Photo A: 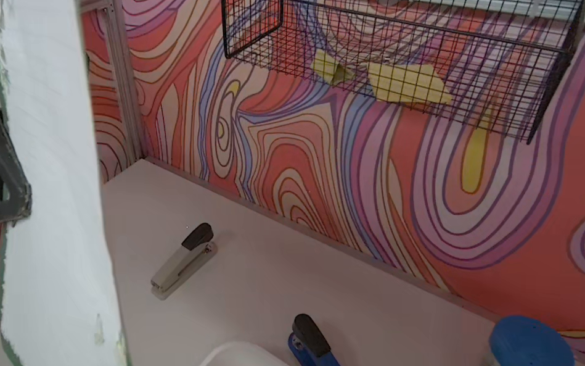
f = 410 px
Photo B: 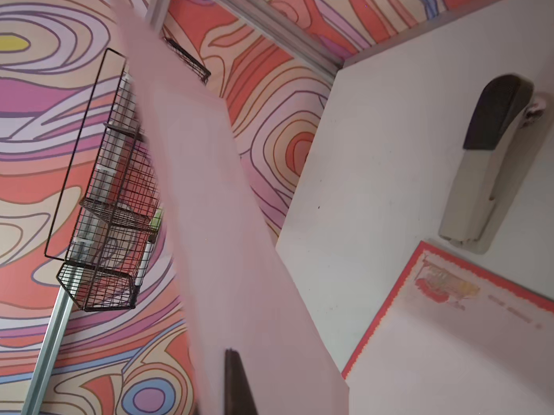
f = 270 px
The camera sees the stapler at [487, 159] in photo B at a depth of 292 mm.
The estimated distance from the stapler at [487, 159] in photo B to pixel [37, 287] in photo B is 678 mm.
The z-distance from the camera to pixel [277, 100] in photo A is 801 mm.
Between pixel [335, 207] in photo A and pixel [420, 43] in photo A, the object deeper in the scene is pixel [335, 207] in photo A.
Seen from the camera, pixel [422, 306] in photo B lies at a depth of 329 mm.
